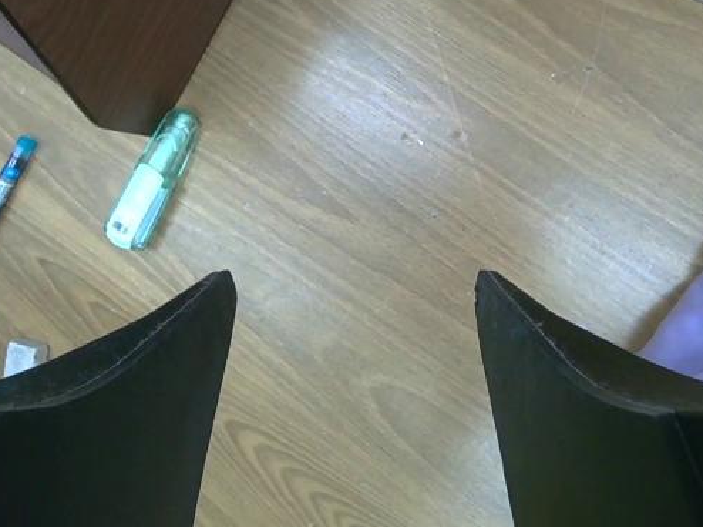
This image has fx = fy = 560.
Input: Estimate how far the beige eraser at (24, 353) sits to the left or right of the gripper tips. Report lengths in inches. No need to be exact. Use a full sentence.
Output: In the left-right direction, the beige eraser at (24, 353) is displaced from the claw by 8 inches to the left.
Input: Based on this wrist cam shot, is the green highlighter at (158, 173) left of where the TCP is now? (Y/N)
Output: Y
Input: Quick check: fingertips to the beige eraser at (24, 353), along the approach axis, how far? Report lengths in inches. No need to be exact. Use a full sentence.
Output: Depth-wise, along the approach, the beige eraser at (24, 353) lies in front of the fingers by 3 inches.
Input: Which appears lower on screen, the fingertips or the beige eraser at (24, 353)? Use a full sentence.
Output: The beige eraser at (24, 353) is lower in the image.
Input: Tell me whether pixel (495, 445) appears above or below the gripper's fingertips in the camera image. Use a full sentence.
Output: In the camera image, pixel (495, 445) is below the gripper's fingertips.
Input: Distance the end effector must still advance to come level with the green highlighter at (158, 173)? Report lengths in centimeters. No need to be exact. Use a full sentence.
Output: The fingertips would come level with the green highlighter at (158, 173) after a forward move of 14 centimeters.
